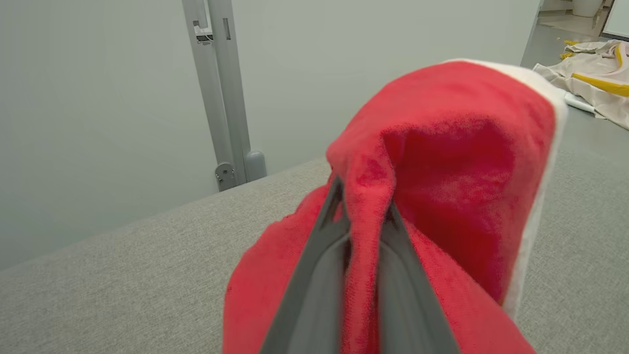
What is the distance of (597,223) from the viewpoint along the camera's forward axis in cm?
30.2

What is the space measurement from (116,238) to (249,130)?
376 mm

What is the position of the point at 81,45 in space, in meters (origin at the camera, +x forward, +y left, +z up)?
(0.449, 0.321, 0.182)

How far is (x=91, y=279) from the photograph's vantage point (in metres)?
0.27

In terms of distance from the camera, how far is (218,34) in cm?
54.1

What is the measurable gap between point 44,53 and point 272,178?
1.153ft

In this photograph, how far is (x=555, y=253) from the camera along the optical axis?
0.27 m

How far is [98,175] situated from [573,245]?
658mm

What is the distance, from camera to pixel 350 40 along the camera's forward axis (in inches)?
26.26

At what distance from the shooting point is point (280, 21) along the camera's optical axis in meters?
0.58

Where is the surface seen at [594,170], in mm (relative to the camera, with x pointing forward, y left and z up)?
(387, -377, 8)

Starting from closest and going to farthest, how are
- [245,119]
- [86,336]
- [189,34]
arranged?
1. [86,336]
2. [189,34]
3. [245,119]

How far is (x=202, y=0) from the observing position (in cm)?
50.3

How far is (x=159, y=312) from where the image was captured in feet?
0.78

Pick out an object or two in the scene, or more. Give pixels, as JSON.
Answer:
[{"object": "red garment", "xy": [463, 156]}]

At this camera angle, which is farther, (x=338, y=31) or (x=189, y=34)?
(x=338, y=31)

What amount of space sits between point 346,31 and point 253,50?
8.09 inches

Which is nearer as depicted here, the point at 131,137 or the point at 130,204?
the point at 131,137
